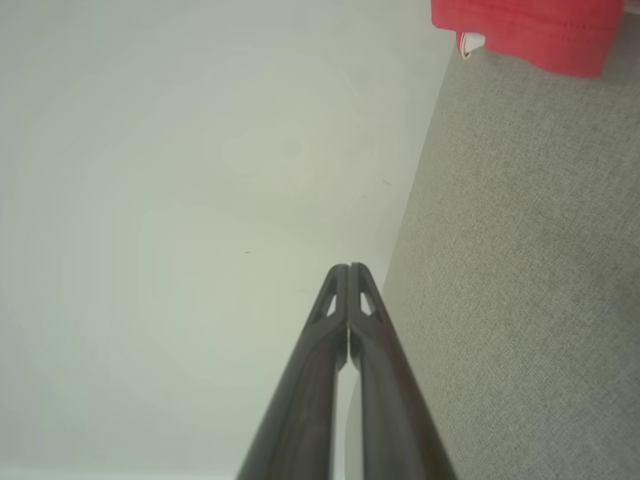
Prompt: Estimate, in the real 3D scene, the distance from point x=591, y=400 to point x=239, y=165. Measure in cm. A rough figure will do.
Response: Looks like 48 cm.

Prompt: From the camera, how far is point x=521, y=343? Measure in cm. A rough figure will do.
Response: Looks like 18 cm.

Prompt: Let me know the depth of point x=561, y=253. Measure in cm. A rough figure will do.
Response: That's 17 cm.

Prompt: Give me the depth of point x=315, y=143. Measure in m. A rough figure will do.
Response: 0.49 m or so.

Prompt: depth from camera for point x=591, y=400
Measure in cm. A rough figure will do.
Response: It's 13 cm away.

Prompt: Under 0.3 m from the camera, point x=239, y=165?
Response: No.

